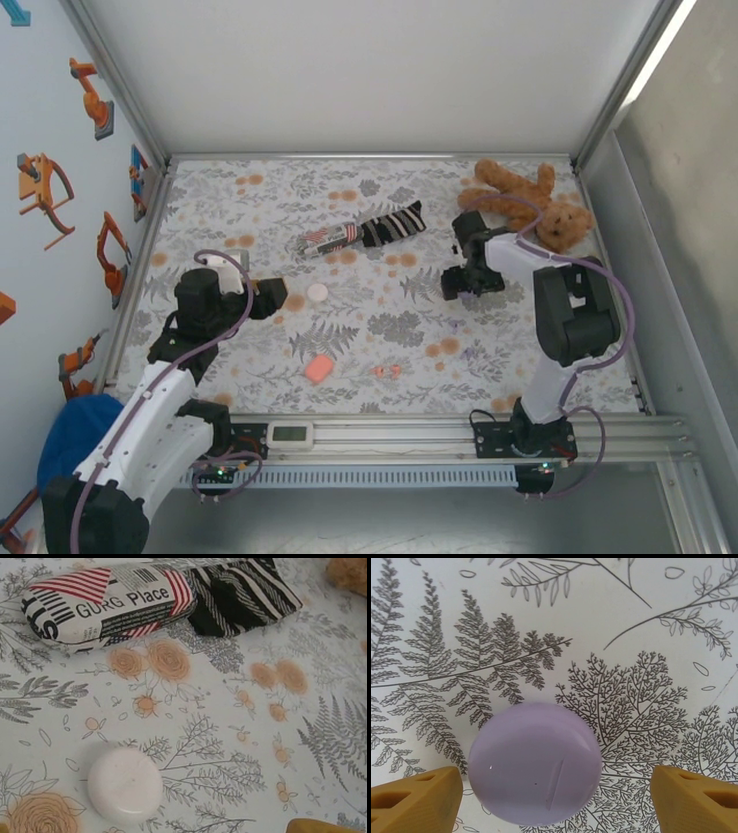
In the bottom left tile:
1. will need to grip the white case at (124, 784), how wide is it
Roughly is fine. Write numbers in words.
forty-nine millimetres
2. What's the depth to the white case at (124, 784)? Roughly is fine. Write numbers in words.
two hundred fifty-two millimetres
